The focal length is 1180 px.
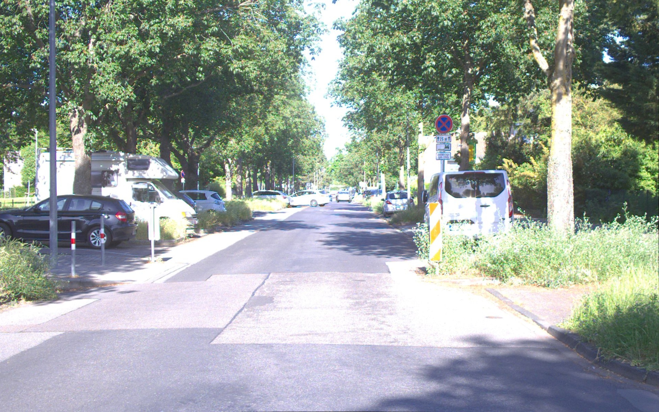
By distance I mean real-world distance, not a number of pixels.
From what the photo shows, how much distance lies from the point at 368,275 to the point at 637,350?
11.1 metres

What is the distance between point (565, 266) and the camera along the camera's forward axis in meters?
18.6

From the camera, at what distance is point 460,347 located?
11747mm

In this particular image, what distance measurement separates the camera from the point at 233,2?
38938mm

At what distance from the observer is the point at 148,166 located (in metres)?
39.7

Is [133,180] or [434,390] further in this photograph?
[133,180]

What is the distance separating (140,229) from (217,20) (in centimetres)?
662

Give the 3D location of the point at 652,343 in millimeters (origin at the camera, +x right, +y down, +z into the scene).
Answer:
(2783, 1207, 10071)

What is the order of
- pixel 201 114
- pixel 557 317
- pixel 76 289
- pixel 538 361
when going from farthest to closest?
1. pixel 201 114
2. pixel 76 289
3. pixel 557 317
4. pixel 538 361

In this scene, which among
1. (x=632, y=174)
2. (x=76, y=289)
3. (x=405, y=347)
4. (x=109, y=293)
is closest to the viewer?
(x=405, y=347)

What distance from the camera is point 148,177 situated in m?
38.1

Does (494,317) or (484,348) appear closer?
(484,348)

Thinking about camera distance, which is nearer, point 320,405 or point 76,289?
point 320,405

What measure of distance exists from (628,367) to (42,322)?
7307 millimetres

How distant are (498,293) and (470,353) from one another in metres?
6.86

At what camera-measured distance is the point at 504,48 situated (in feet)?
120

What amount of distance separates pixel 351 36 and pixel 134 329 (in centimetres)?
2516

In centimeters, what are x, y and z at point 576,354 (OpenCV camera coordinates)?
(245, 149, 1159)

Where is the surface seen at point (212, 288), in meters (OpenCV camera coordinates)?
(-1.80, 1.36, 18.51)

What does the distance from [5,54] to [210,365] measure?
24885 millimetres

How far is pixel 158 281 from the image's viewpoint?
67.1 feet

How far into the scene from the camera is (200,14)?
3442 centimetres

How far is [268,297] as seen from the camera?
56.2ft
